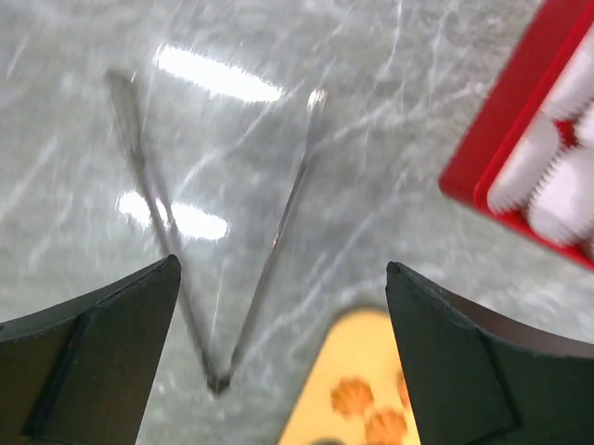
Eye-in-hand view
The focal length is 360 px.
distance, fingertips to the yellow tray @ (354, 402): 10 in
